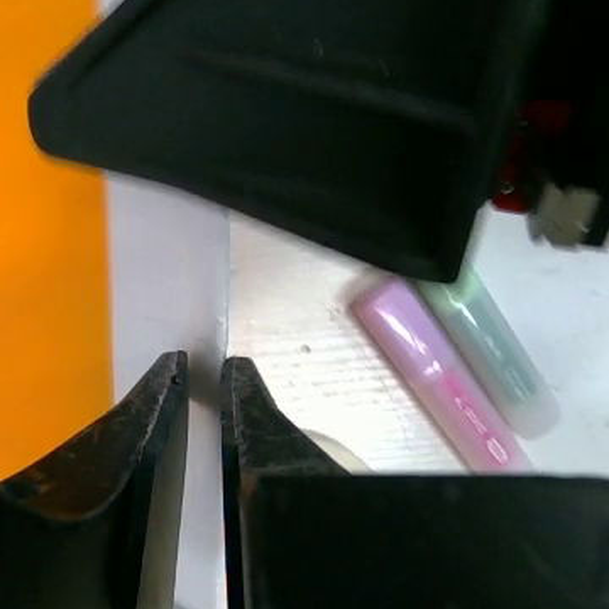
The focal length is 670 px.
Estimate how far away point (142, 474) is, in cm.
8.4
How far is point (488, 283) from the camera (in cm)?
29.8
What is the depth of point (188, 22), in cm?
9.7
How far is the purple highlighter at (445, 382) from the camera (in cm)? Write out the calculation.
Actual span: about 2.3 cm
Edges: (422, 400), (465, 368)
Span in pixels = sqrt((465 - 422)^2 + (400 - 368)^2) = 54 px
Distance = focal length * actual span / span in pixels = 670 * 2.3 / 54 = 28.5 cm
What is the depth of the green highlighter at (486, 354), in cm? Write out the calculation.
Actual span: about 2.4 cm
Edges: (468, 366), (515, 335)
Span in pixels = sqrt((515 - 468)^2 + (366 - 335)^2) = 56 px
Distance = focal length * actual span / span in pixels = 670 * 2.4 / 56 = 28.7 cm
